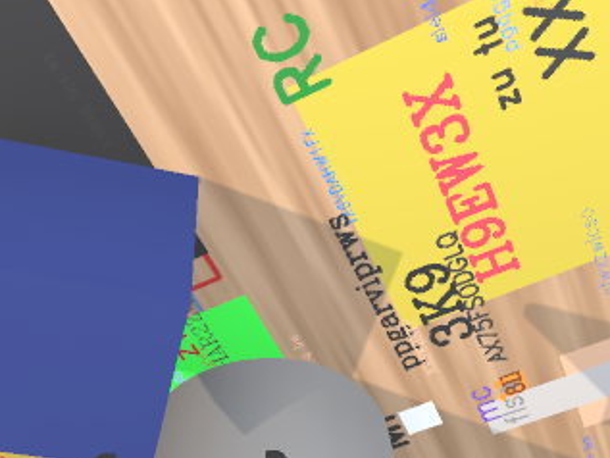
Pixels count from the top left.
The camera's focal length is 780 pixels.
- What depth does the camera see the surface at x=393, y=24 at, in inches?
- Close to 7.6 inches.
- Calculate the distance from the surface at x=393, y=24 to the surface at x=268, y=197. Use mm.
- About 57 millimetres, straight-line.
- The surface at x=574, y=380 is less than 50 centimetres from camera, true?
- yes
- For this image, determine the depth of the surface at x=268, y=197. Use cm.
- Looks like 21.7 centimetres.
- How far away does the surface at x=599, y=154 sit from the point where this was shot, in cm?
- Looks like 21.9 centimetres.
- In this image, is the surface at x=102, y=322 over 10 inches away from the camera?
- no
